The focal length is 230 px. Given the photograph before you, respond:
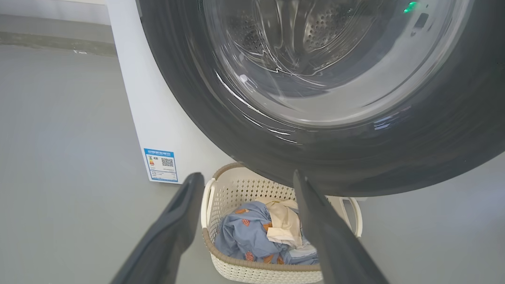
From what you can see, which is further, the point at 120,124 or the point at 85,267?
the point at 120,124

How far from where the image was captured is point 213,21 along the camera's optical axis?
0.34 metres

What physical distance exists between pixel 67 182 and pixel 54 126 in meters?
0.25

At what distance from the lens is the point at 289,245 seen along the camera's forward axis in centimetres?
44.0

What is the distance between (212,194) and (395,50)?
400 millimetres

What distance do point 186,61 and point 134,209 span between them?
1.201ft

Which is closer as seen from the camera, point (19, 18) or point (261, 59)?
point (261, 59)

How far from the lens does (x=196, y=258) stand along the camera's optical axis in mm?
466

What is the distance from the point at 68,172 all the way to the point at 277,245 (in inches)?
21.16

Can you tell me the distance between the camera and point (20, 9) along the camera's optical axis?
3.344 feet

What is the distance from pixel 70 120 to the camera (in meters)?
0.71

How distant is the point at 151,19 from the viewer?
12.02 inches

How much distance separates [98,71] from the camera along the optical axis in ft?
3.11

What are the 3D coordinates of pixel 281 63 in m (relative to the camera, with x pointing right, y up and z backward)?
(0.051, 0.140, -0.414)

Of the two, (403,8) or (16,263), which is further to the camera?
(16,263)

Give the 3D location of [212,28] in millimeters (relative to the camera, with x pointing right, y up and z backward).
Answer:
(-59, 168, -340)

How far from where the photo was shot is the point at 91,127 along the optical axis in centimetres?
70.1

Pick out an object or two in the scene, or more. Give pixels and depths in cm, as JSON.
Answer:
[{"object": "washing machine", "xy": [143, 89], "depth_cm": 40.3}]
